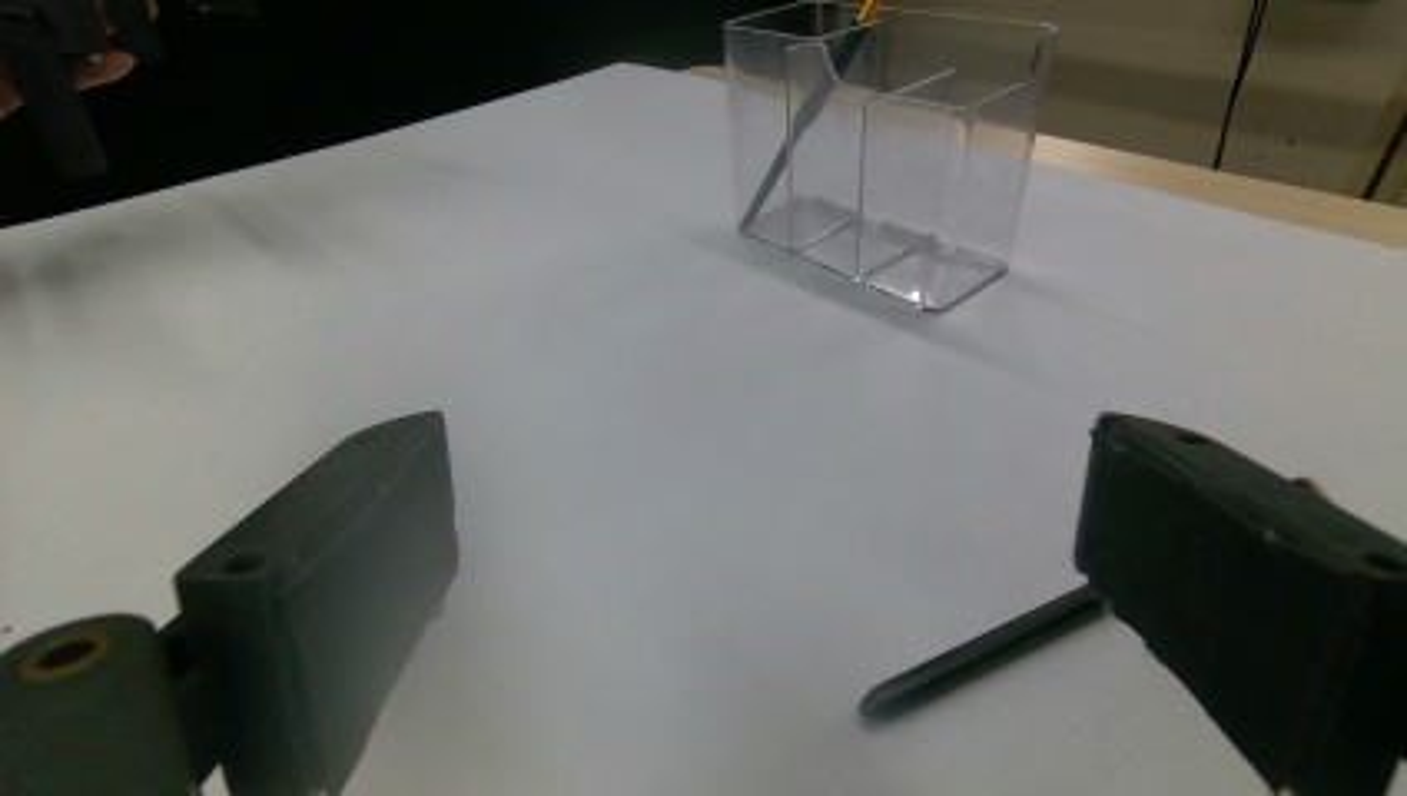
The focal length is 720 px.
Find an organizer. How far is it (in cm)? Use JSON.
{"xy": [881, 107], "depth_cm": 27.0}
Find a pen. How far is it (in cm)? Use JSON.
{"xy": [940, 674], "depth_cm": 17.0}
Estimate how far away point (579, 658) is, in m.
0.187
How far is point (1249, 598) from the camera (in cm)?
6.8
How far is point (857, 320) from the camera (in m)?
0.302
